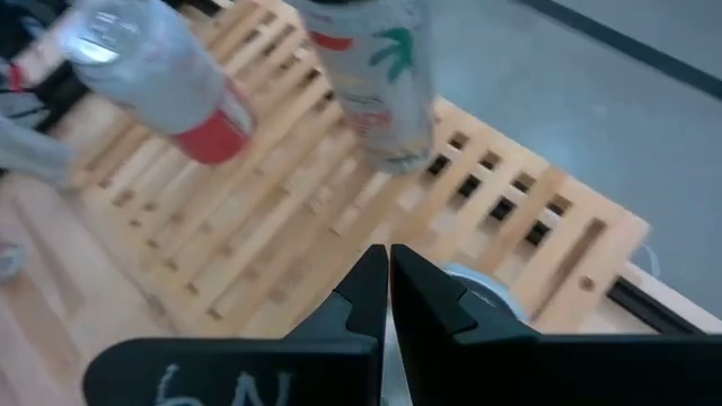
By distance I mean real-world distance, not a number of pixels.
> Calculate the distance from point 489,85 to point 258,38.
123.9 cm
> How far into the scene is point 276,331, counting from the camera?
24.9 cm
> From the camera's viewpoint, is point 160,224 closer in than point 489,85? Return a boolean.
True
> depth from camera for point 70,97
57.5 cm
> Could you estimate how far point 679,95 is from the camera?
125.6 cm
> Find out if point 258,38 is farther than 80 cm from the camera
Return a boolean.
False
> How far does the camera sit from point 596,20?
140.3 cm
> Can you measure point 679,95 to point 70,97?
172.3 cm
